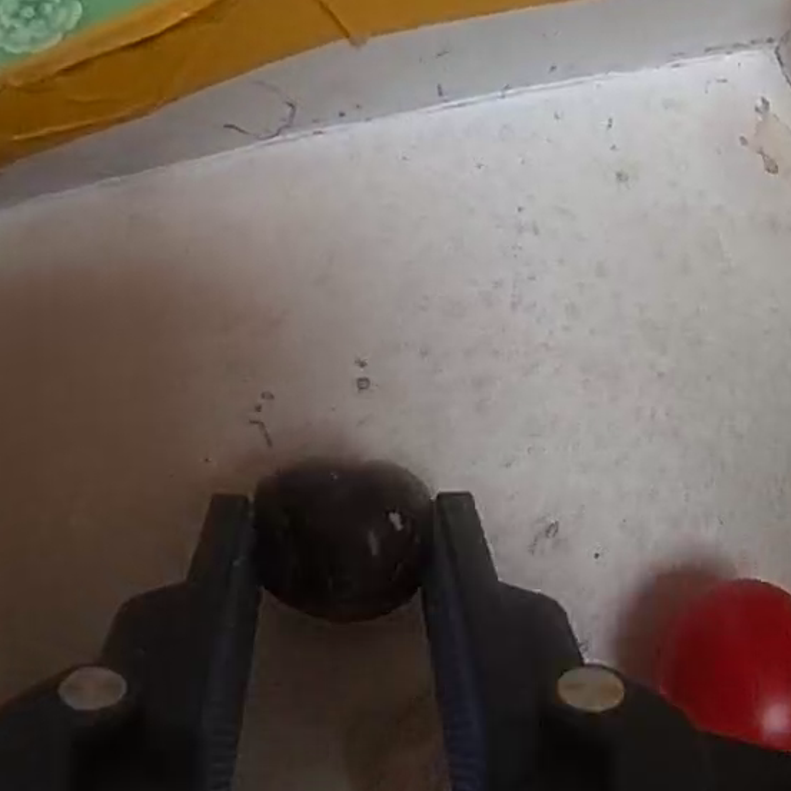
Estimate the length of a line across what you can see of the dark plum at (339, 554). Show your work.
True size ≈ 2.3 cm
Opposite edges: (335, 622), (345, 459)
Size in pixels = √((345 − 335)² + (622 − 459)²) = 163 px
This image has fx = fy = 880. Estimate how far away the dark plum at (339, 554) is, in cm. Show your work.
Distance from the camera = focal length × true size ÷ size in pixels = 880 × 2.3 ÷ 163 = 12.4 cm
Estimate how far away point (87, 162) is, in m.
0.138
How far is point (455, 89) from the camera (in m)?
0.154
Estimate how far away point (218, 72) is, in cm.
12.9
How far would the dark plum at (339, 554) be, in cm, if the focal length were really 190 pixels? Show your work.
Distance from the camera = focal length × true size ÷ size in pixels = 190 × 2.3 ÷ 163 = 2.7 cm
